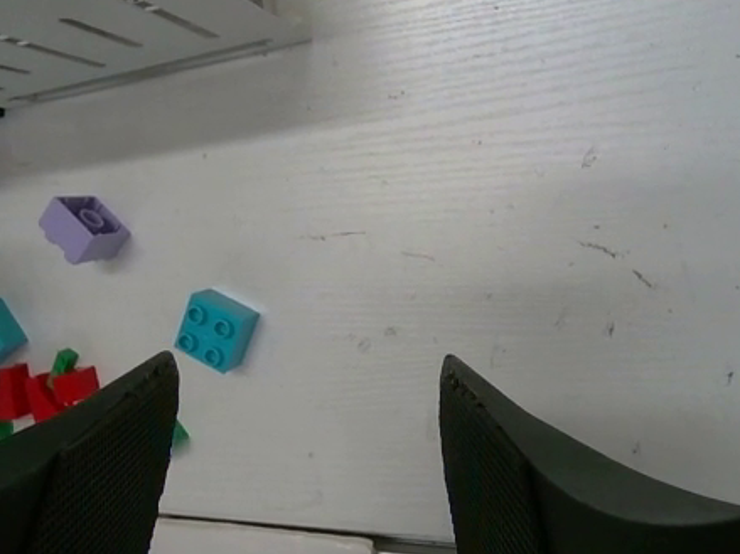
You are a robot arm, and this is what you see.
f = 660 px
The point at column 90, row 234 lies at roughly 33.0 centimeters from the camera.
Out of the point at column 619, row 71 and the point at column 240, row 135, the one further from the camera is the point at column 240, row 135.
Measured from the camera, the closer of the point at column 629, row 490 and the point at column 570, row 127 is the point at column 629, row 490.
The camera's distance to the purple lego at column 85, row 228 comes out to 33.1 centimeters.
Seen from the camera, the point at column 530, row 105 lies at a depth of 29.5 centimeters.
